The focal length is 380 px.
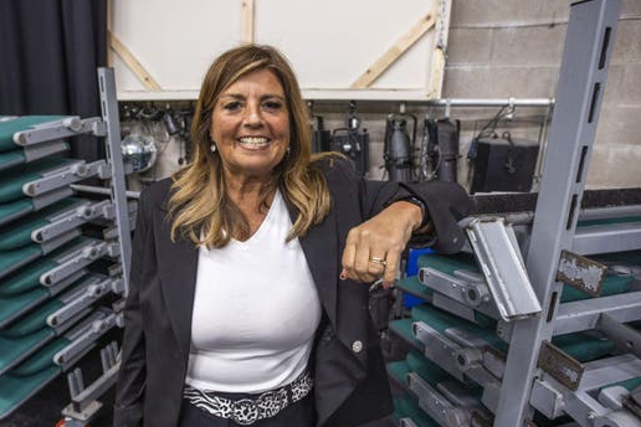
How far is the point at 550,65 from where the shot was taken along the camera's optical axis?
2477 millimetres

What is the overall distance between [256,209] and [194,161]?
24 cm

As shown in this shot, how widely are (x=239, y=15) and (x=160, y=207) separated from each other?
7.07ft

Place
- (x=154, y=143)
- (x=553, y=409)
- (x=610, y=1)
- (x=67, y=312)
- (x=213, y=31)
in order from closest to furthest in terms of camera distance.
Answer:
(x=610, y=1) → (x=553, y=409) → (x=67, y=312) → (x=213, y=31) → (x=154, y=143)

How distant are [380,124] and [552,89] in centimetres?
104

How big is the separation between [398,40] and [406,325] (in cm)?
182

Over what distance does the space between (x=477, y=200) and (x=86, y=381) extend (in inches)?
90.1

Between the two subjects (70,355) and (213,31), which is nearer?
(70,355)

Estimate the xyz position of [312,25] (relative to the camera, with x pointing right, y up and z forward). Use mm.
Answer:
(-61, 1232, 2536)

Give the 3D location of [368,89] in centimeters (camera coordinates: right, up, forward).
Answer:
(30, 79, 250)

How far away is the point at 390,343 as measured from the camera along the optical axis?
260 cm

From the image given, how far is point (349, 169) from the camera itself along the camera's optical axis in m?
1.08

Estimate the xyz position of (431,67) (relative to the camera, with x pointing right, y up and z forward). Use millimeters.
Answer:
(659, 877, 2386)

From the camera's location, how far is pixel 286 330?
90cm

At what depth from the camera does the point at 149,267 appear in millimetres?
934

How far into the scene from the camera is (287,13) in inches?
101

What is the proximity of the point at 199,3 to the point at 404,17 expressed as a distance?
4.71 feet

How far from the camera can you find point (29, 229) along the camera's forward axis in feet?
5.05

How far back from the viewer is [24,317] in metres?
1.64

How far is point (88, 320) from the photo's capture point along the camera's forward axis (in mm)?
1907

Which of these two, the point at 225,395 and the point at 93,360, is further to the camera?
the point at 93,360

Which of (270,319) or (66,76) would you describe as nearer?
(270,319)

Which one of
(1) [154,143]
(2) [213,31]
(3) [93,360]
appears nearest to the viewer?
(3) [93,360]
